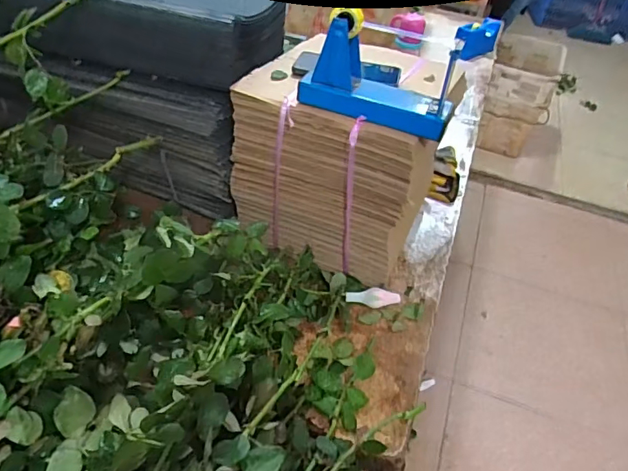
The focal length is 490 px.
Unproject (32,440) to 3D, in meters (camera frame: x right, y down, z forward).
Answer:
(-0.308, 0.224, 0.523)

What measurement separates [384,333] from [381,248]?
133 mm

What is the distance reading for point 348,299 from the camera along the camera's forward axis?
803 millimetres

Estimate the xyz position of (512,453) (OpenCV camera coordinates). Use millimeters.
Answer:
(639, 703, 1592)

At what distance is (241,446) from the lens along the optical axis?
491 mm

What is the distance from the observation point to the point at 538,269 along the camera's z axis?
2421 millimetres

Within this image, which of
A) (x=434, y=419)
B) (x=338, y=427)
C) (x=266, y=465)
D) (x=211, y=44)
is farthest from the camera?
(x=434, y=419)

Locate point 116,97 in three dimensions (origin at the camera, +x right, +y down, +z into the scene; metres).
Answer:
(-0.311, -0.218, 0.758)

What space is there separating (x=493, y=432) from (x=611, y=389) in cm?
64.5

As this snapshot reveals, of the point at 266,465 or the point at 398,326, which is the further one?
the point at 398,326

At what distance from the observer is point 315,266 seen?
0.82 meters

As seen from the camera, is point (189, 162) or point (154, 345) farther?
point (189, 162)

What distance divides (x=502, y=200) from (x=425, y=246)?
1802 mm

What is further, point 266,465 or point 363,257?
point 363,257

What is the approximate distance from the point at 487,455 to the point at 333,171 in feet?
4.30

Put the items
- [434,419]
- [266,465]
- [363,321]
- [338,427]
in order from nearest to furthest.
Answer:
[266,465] → [338,427] → [363,321] → [434,419]

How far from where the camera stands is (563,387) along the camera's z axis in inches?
74.48

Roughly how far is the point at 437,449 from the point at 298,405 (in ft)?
3.69

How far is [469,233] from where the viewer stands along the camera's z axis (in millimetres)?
2482

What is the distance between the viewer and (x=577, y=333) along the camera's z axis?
6.762 ft

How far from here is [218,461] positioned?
1.602ft

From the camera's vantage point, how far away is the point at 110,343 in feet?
2.19

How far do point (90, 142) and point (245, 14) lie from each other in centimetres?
39.6
